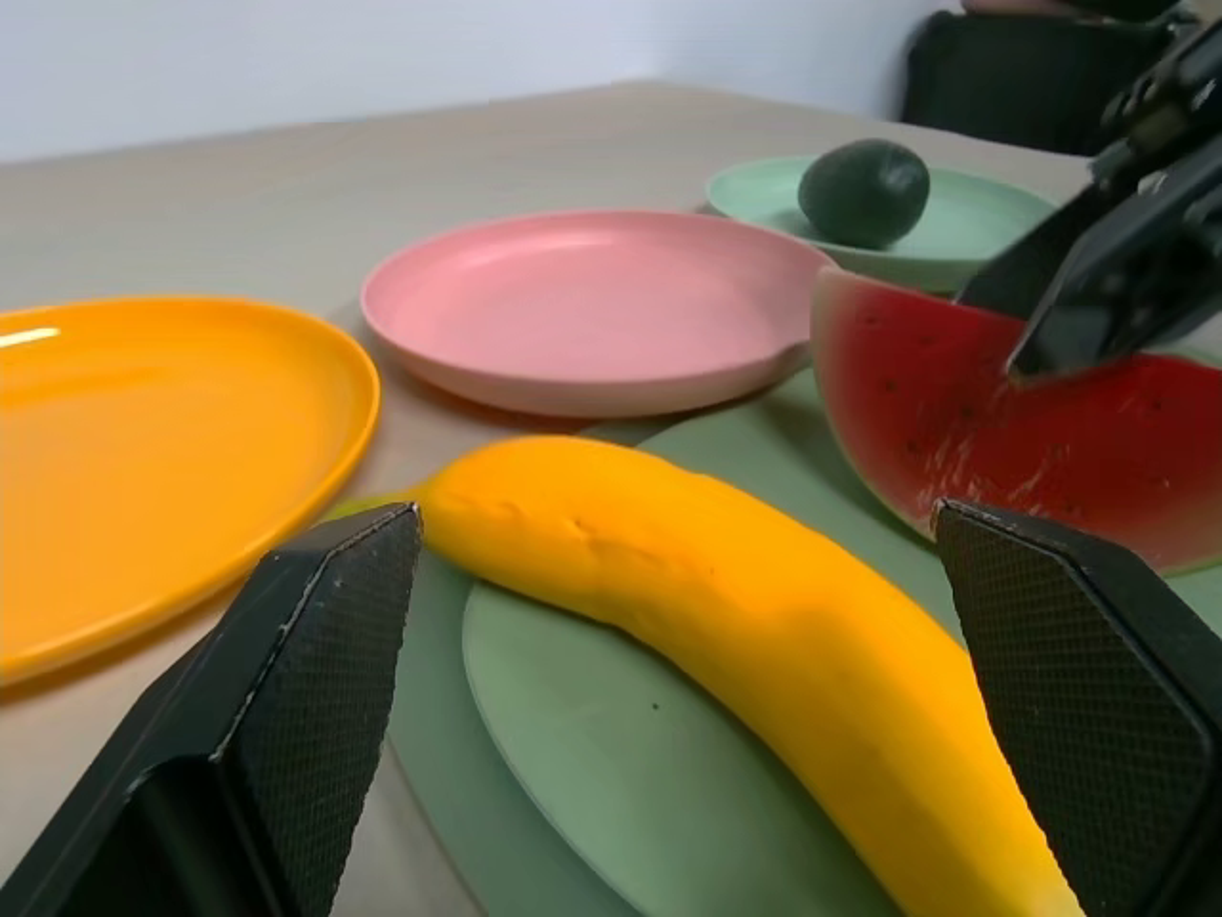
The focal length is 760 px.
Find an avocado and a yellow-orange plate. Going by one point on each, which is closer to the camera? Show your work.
Avocado: at (863, 195), depth ≈ 37.8 cm
Yellow-orange plate: at (180, 430), depth ≈ 25.4 cm
Compare the depths: 25.4 < 37.8
Answer: yellow-orange plate
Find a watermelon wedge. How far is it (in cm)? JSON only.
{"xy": [1041, 459], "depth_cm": 18.3}
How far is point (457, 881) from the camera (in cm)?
12.9
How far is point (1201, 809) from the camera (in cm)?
5.7
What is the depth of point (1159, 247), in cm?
14.8
